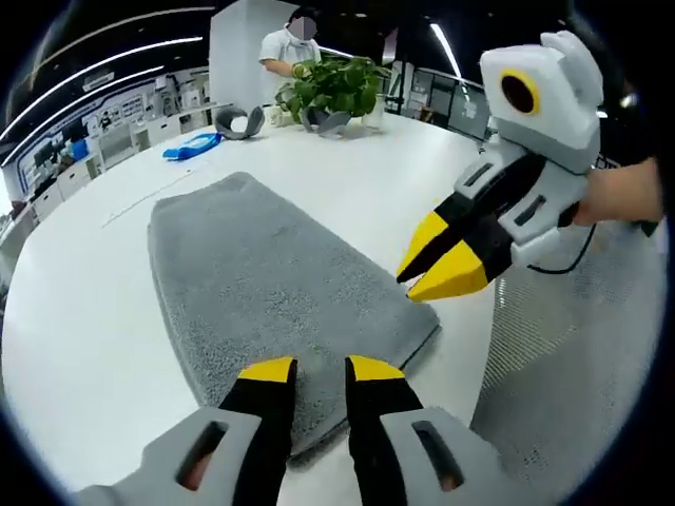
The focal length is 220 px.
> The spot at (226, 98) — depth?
Estimated at 248.8 cm.
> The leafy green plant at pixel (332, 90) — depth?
Estimated at 57.6 cm.
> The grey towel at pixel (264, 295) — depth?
Estimated at 18.6 cm.
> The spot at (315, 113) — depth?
Estimated at 63.5 cm.
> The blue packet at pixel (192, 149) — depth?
Estimated at 46.9 cm.
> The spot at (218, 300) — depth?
Estimated at 17.6 cm.
